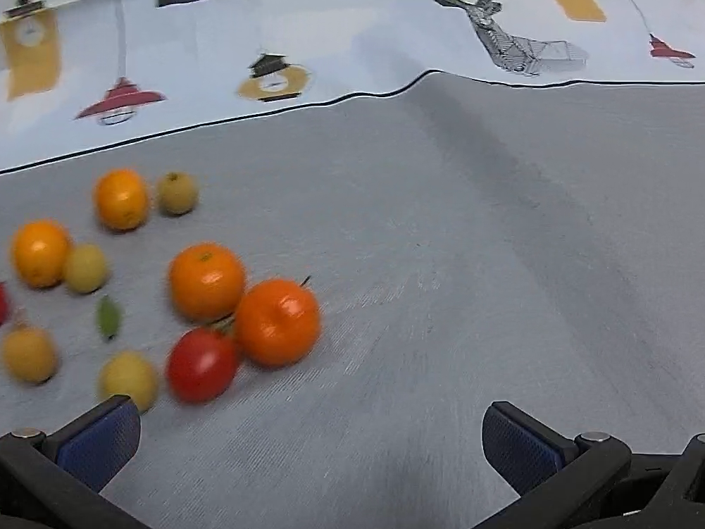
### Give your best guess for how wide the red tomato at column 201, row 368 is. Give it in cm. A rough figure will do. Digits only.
3

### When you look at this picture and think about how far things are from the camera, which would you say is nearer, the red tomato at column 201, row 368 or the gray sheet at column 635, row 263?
red tomato

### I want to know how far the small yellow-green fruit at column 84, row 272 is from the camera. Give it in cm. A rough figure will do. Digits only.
27

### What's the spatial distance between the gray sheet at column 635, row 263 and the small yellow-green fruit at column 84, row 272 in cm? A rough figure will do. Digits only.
31

